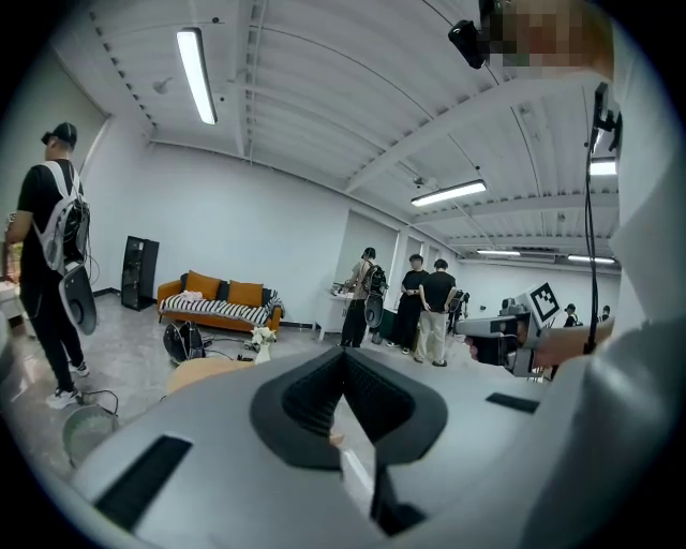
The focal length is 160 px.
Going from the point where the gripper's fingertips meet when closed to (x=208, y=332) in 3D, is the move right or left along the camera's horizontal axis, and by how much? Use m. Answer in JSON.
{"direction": "left", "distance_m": 1.773}

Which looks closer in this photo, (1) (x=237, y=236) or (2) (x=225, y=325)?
(2) (x=225, y=325)

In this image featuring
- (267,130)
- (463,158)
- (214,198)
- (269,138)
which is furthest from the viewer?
(214,198)

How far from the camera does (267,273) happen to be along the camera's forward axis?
250.4 cm

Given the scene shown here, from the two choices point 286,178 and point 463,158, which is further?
point 286,178

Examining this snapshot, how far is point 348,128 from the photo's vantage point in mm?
1527

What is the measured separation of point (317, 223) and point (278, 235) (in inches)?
29.00

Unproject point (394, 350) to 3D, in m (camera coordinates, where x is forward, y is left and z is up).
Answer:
(2.684, -0.954, -1.415)

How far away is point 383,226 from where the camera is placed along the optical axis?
361.0 centimetres

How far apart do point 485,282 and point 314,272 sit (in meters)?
5.32

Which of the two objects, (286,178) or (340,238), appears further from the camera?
(340,238)

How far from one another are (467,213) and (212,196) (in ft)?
14.02

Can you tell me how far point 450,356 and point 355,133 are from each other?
402.8 centimetres

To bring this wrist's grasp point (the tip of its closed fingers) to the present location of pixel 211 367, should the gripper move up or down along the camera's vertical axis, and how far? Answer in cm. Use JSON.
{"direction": "down", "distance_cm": 53.1}

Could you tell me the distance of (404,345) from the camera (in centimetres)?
273.6

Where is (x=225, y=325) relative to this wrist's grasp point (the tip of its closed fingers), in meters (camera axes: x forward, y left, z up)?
(1.621, 1.486, -0.622)

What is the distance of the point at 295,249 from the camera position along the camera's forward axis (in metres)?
2.68

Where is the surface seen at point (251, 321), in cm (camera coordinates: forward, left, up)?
(184.9, 115.7, -62.3)

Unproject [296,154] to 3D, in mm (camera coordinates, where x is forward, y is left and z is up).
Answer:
(2160, 722, 1849)

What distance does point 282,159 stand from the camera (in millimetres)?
2237

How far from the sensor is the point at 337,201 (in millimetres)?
2942

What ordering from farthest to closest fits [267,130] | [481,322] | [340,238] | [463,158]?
[340,238]
[267,130]
[463,158]
[481,322]

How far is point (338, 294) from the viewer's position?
283.3 centimetres

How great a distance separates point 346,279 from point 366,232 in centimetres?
110.4

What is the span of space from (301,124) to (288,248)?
1.82 m

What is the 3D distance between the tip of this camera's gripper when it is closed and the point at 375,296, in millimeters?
2181

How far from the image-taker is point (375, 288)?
2197 mm
